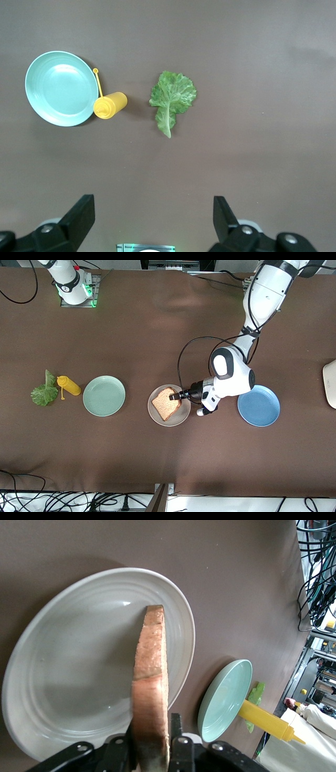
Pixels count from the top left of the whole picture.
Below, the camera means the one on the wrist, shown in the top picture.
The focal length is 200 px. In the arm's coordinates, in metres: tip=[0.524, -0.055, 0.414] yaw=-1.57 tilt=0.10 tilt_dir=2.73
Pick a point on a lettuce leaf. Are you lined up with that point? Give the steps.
Lettuce leaf: at (171, 100)
Where the gripper would land: (169, 119)
Error right in the picture ≈ 0.007 m
Error up in the picture ≈ 0.051 m
Picture right, in the arm's axes = (cos(yaw), sin(yaw)) = (cos(-1.57), sin(-1.57)) = (0.001, -1.000)
Picture up, in the arm's axes = (-sin(yaw), cos(yaw)) = (1.000, 0.001)
Move = error right × picture right + error up × picture up = 0.007 × (0.001, -1.000) + 0.051 × (1.000, 0.001) = (0.051, -0.007) m
Target = tip + move = (0.524, -0.055) + (0.051, -0.007) = (0.575, -0.062) m
Distance to move = √(0.051² + (-0.007)²) = 0.051 m
Lined up (within 0.02 m)? 0.051 ≥ 0.02, so no
